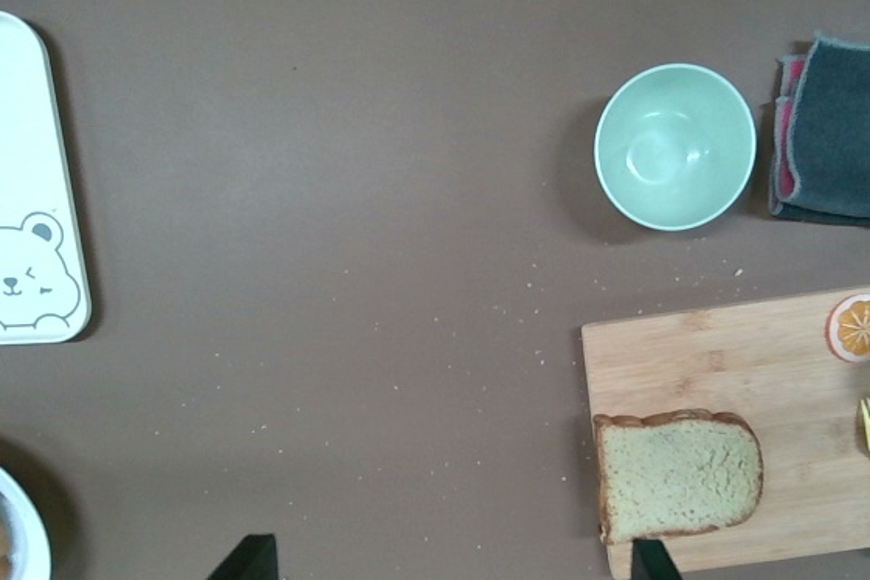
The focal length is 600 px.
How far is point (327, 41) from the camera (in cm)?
48.6
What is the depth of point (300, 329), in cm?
52.7
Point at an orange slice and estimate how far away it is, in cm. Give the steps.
Position in the image: (863, 320)
Opposite edges: (861, 295), (861, 360)
Size in the image = 360 - 295 = 65 px
Physical size ≈ 5.6 cm
Distance from the camera = focal length × physical size / size in the image = 600 × 5.6 / 65 = 51.7 cm
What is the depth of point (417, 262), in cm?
51.6
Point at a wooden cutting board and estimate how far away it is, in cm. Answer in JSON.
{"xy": [756, 362], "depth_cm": 51.3}
